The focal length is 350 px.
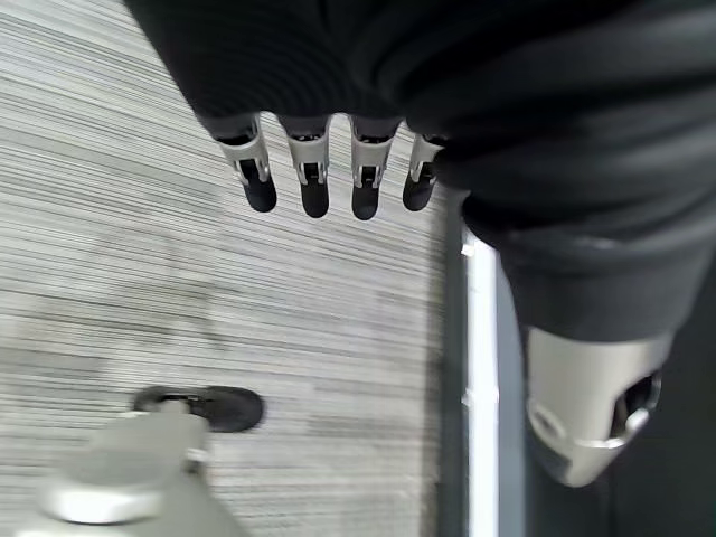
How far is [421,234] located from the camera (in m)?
0.794

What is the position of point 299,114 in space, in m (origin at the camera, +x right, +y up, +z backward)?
(-0.016, 0.043, -0.086)

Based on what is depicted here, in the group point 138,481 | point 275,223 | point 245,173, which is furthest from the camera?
point 275,223

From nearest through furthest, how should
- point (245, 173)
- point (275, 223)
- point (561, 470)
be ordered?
1. point (561, 470)
2. point (245, 173)
3. point (275, 223)

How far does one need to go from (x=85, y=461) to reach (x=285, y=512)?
0.453 metres

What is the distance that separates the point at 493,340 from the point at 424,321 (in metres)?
0.168

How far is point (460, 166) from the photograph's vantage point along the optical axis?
6.2 centimetres

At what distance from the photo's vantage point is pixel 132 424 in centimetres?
29.0

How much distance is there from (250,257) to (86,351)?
0.273m

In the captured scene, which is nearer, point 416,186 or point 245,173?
point 245,173

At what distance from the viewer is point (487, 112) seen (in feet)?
0.166

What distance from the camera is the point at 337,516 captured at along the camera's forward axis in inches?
24.31

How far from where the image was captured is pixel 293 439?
0.607 m

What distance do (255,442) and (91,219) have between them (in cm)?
43.4

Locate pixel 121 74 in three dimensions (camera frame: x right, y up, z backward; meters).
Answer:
(-0.409, 0.360, -0.588)

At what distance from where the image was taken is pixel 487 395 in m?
0.602

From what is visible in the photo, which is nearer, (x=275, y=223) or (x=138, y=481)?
(x=138, y=481)

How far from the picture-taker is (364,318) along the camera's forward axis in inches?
27.58

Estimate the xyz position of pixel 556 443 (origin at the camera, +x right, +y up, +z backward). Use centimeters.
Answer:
(3.8, -3.1, -7.0)

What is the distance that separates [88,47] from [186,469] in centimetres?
70.2

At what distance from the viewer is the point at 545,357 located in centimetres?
6.5

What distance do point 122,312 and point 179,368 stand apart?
12.0 centimetres

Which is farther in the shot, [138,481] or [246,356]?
[246,356]
